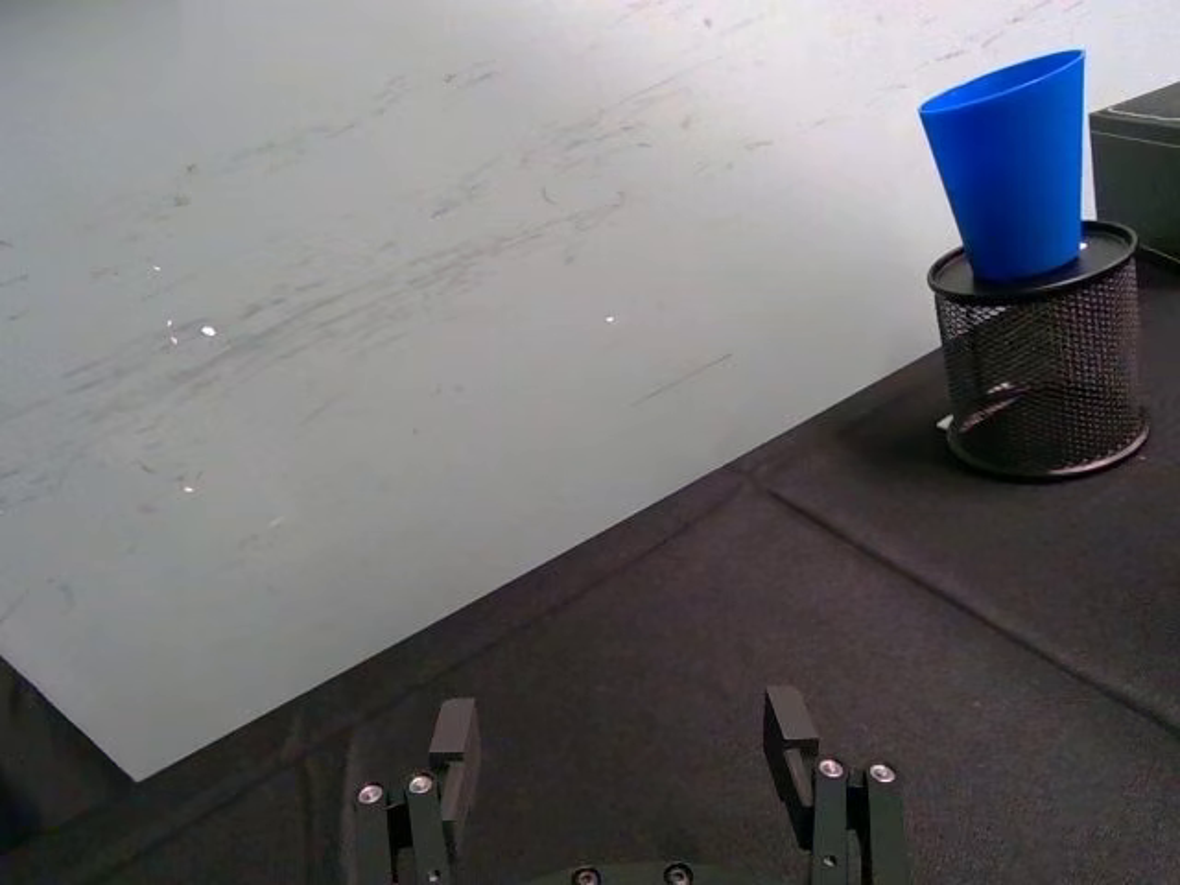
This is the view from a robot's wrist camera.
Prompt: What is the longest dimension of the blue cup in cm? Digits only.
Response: 9.3

